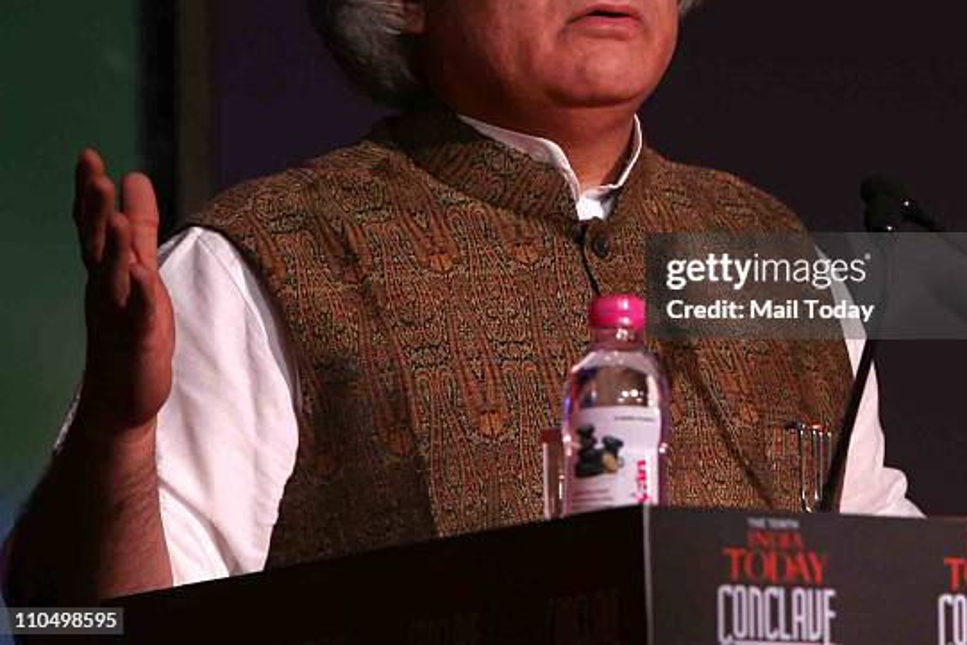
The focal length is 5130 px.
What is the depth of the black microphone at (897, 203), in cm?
480.5
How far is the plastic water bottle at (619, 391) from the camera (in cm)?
344.1
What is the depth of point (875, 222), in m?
4.824
